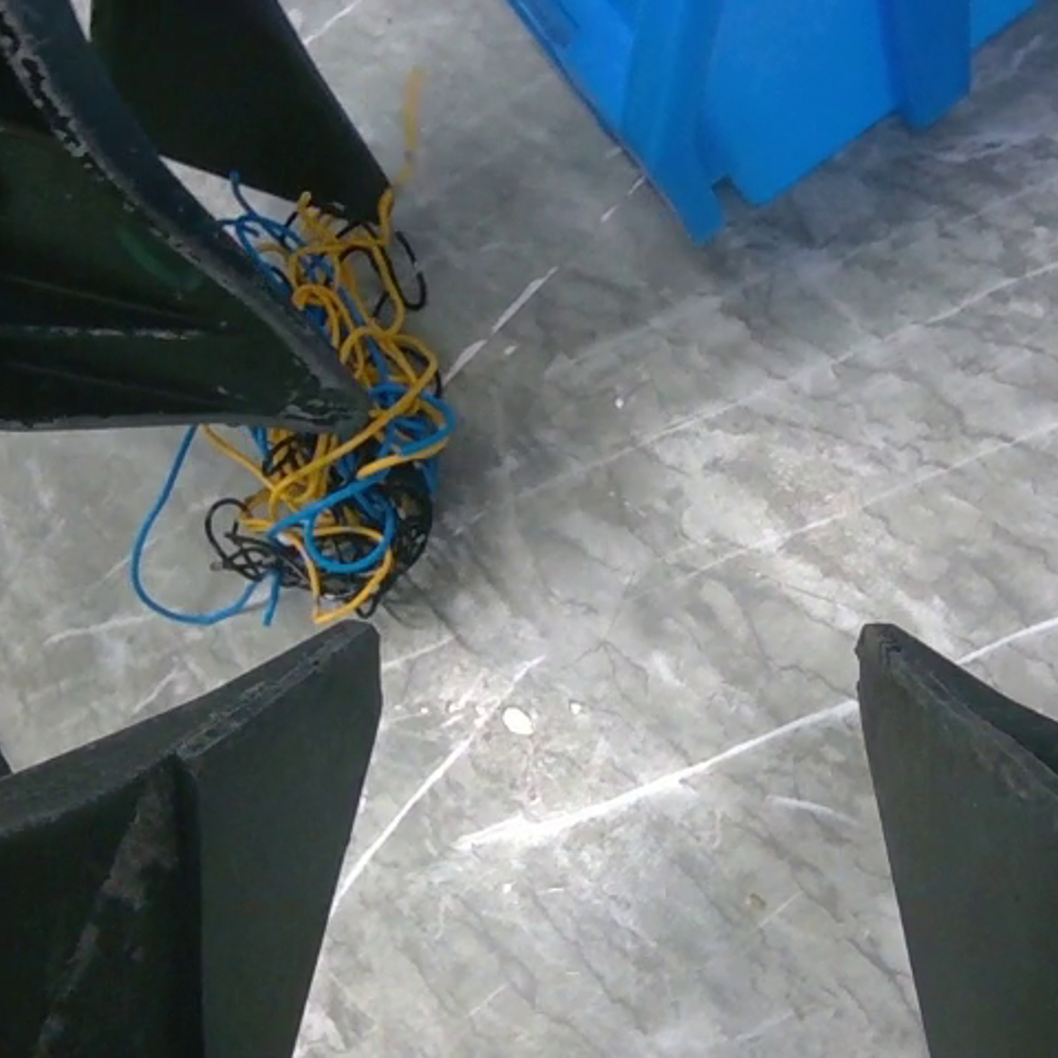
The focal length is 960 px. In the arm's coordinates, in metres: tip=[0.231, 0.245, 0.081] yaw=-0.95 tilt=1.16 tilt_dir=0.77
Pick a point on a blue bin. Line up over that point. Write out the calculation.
Blue bin: at (732, 87)
Going straight down, the gripper lands at: (733, 688)
Offset right in the image ~ 0.017 m
Offset up in the image ~ 0.112 m
Image right, in the arm's axes = (cos(yaw), sin(yaw)) = (cos(-0.95), sin(-0.95)) = (0.582, -0.813)
Image up, in the arm's axes = (-sin(yaw), cos(yaw)) = (0.813, 0.582)
Move = offset right * image right + offset up * image up = 0.017 * (0.582, -0.813) + 0.112 * (0.813, 0.582) = (0.101, 0.051) m
New position = tip + move = (0.231, 0.245) + (0.101, 0.051) = (0.332, 0.296) m
Length of the move = sqrt(0.101**2 + 0.051**2) = 0.113 m
Lined up before the move (within 0.02 m)? 0.113 >= 0.02, so no
